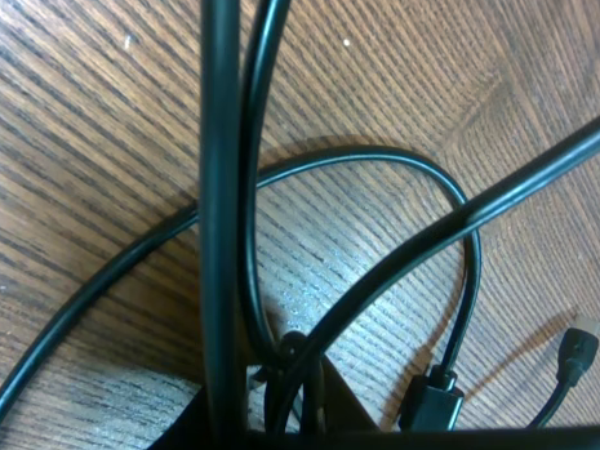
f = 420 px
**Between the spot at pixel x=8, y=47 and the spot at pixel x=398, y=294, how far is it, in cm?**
10.0cm

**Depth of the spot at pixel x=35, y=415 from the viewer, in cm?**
7.8cm

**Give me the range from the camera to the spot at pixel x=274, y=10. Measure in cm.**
7.1cm

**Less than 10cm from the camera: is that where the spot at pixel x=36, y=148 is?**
yep

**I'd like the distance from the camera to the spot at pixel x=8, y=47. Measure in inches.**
2.3in

